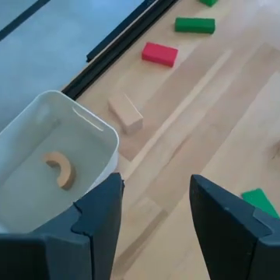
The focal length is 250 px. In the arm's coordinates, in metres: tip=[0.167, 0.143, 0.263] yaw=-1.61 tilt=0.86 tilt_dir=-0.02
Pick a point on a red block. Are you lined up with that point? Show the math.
Red block: at (159, 53)
Going straight down, the gripper lands at: (146, 253)
Error right in the image ≈ 0.031 m
Error up in the image ≈ 0.329 m
Image right, in the arm's axes = (cos(yaw), sin(yaw)) = (cos(-1.61), sin(-1.61)) = (-0.039, -0.999)
Image up, in the arm's axes = (-sin(yaw), cos(yaw)) = (0.999, -0.039)
Move = error right × image right + error up × image up = 0.031 × (-0.039, -0.999) + 0.329 × (0.999, -0.039) = (0.327, -0.044) m
Goal = tip + move = (0.167, 0.143) + (0.327, -0.044) = (0.494, 0.099) m
Distance to move = √(0.327² + (-0.044)²) = 0.330 m
Lined up (within 0.02 m)? 0.330 ≥ 0.02, so no
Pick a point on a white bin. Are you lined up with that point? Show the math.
White bin: at (38, 167)
Going straight down, the gripper lands at: (146, 253)
Error right in the image ≈ -0.167 m
Error up in the image ≈ 0.123 m
Image right, in the arm's axes = (cos(yaw), sin(yaw)) = (cos(-1.61), sin(-1.61)) = (-0.039, -0.999)
Image up, in the arm's axes = (-sin(yaw), cos(yaw)) = (0.999, -0.039)
Move = error right × image right + error up × image up = -0.167 × (-0.039, -0.999) + 0.123 × (0.999, -0.039) = (0.129, 0.162) m
Goal = tip + move = (0.167, 0.143) + (0.129, 0.162) = (0.296, 0.305) m
Distance to move = √(0.129² + 0.162²) = 0.207 m
Lined up (within 0.02 m)? 0.207 ≥ 0.02, so no
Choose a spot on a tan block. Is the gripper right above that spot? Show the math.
Tan block: at (126, 113)
Going straight down, the gripper lands at: (146, 253)
Error right in the image ≈ -0.028 m
Error up in the image ≈ 0.196 m
Image right, in the arm's axes = (cos(yaw), sin(yaw)) = (cos(-1.61), sin(-1.61)) = (-0.039, -0.999)
Image up, in the arm's axes = (-sin(yaw), cos(yaw)) = (0.999, -0.039)
Move = error right × image right + error up × image up = -0.028 × (-0.039, -0.999) + 0.196 × (0.999, -0.039) = (0.197, 0.020) m
Goal = tip + move = (0.167, 0.143) + (0.197, 0.020) = (0.364, 0.163) m
Distance to move = √(0.197² + 0.020²) = 0.198 m
Lined up (within 0.02 m)? 0.198 ≥ 0.02, so no
